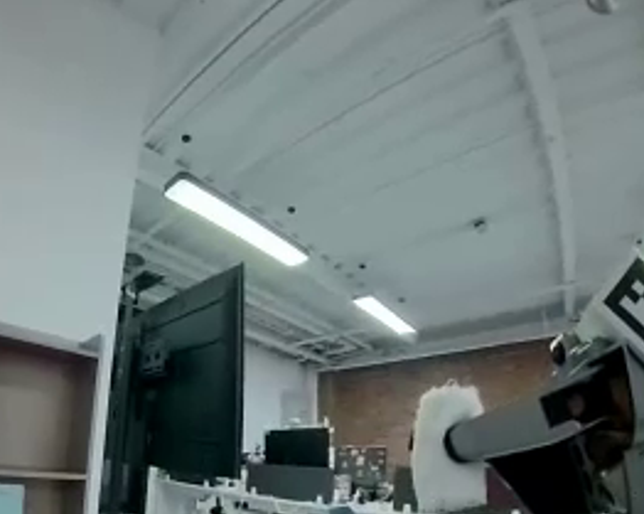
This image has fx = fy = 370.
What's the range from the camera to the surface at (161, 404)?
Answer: Roughly 1.21m from the viewpoint.
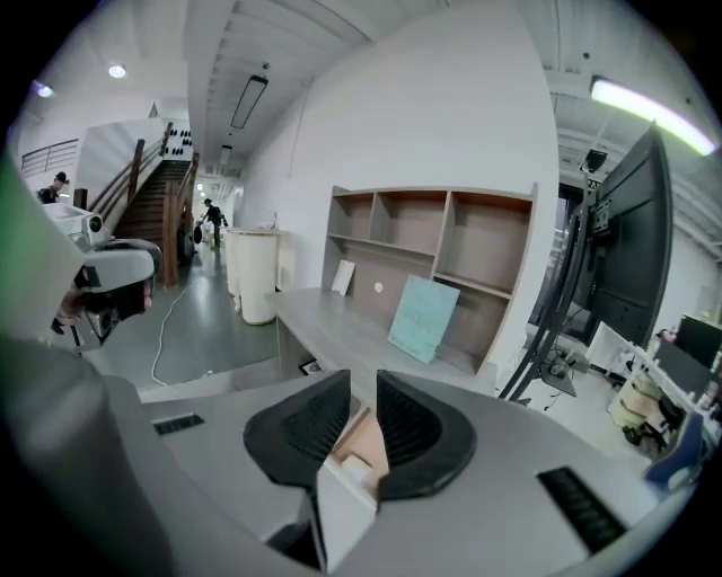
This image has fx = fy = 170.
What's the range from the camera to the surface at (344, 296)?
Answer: Roughly 0.98m from the viewpoint.
